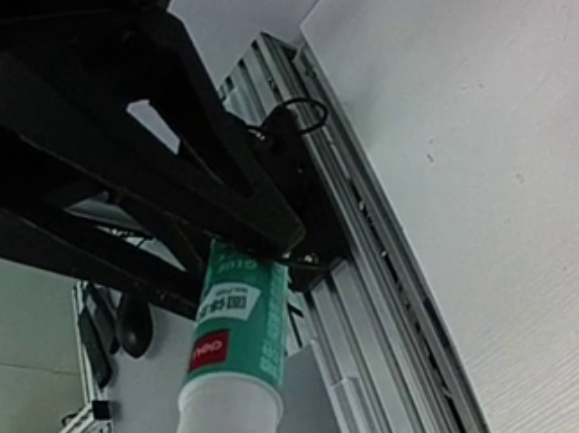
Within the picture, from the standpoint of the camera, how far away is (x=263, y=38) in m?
0.687

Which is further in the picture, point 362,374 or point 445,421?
point 362,374

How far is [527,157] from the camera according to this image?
1.415 ft

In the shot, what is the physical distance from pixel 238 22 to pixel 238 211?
56.9 centimetres

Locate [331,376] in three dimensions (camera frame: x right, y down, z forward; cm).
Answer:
(3.8, 13.8, 52.3)

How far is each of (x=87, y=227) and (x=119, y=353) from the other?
2.470 feet

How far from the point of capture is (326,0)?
2.150ft

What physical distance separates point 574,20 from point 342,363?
33.4cm

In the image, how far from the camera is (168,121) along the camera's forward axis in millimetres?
165

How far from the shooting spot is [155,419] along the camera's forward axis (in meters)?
0.735

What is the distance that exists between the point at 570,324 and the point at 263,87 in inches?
16.83

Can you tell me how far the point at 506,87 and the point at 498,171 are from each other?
68 mm

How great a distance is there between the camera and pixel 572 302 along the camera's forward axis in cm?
38.2

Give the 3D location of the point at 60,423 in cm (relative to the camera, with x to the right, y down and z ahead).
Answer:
(-85.7, 79.5, 215.0)

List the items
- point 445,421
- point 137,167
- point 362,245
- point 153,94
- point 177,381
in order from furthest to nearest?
1. point 177,381
2. point 362,245
3. point 445,421
4. point 153,94
5. point 137,167

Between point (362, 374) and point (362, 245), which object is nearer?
point (362, 374)

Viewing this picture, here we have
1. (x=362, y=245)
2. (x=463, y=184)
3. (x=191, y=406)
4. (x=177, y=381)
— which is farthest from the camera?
(x=177, y=381)

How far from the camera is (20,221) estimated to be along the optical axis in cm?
14.2

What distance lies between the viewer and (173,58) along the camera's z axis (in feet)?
0.529

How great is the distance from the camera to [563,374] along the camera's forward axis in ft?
1.234

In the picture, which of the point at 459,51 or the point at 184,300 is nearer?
the point at 184,300

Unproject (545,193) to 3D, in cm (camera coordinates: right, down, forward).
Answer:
(18.2, -1.5, 41.4)

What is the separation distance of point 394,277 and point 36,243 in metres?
0.395
